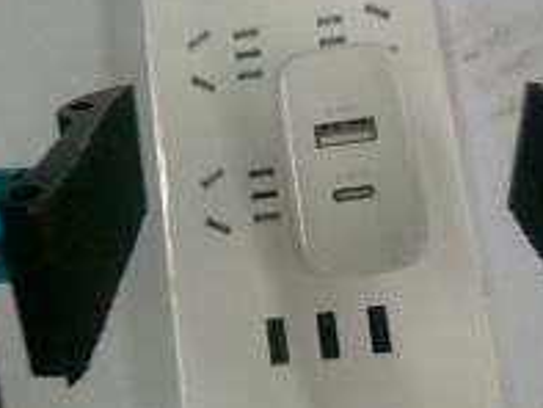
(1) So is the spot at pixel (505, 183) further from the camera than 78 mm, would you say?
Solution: Yes.
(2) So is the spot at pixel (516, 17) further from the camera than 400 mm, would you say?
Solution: No.
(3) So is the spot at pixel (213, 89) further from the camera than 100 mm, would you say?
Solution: Yes.
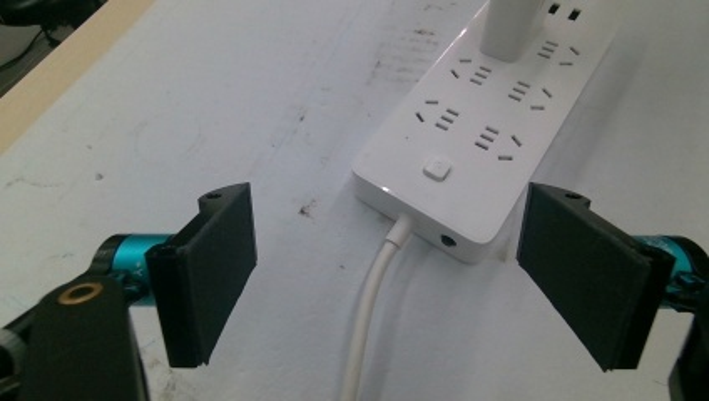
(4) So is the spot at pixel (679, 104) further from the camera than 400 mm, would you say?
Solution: No.
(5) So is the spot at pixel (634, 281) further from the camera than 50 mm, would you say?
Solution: Yes.
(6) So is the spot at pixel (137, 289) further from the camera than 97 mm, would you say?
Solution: No.
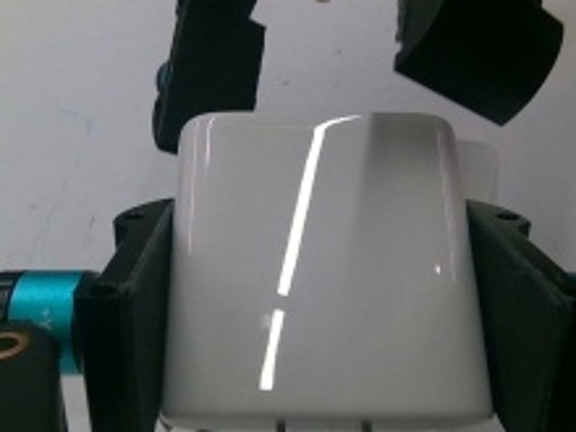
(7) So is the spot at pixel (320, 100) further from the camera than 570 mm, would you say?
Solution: No.
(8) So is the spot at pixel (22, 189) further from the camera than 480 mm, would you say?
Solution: No.
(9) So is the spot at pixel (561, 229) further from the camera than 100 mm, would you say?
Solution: Yes.
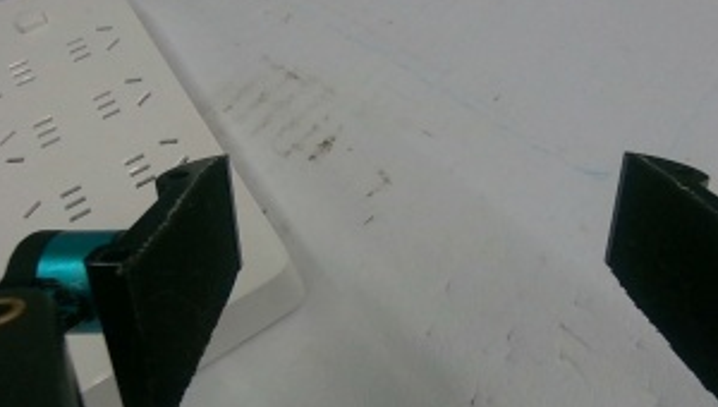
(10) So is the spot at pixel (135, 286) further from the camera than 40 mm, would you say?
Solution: Yes.
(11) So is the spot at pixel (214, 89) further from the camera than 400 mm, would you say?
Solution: No.
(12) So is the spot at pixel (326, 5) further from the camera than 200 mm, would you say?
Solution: Yes.
